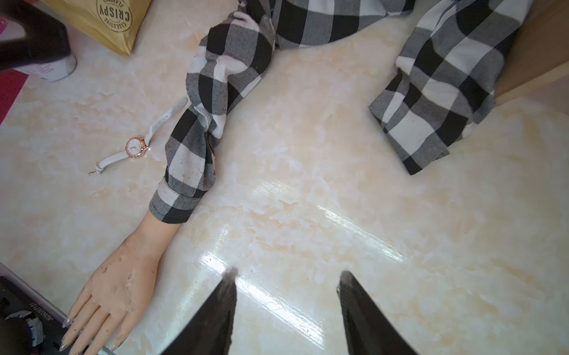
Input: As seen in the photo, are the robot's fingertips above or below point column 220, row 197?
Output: below
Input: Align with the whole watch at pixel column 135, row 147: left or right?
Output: left
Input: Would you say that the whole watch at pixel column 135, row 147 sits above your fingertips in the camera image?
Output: yes
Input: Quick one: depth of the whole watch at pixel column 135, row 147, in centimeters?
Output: 31.3
